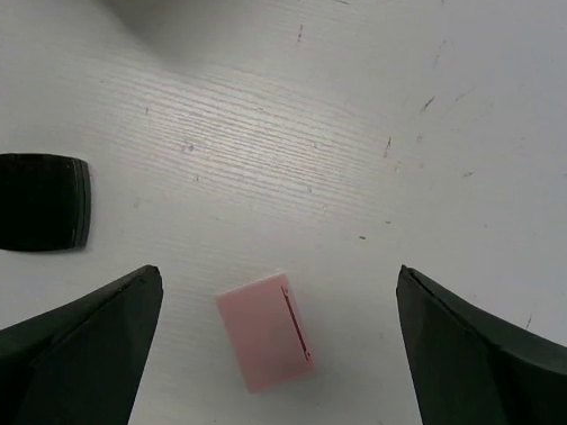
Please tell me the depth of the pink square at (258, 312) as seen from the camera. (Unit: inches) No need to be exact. 13 in
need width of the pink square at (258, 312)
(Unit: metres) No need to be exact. 0.05 m
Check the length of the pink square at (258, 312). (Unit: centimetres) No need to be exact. 7 cm
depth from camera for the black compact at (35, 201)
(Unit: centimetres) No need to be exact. 30 cm
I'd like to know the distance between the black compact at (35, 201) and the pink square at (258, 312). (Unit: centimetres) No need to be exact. 17 cm
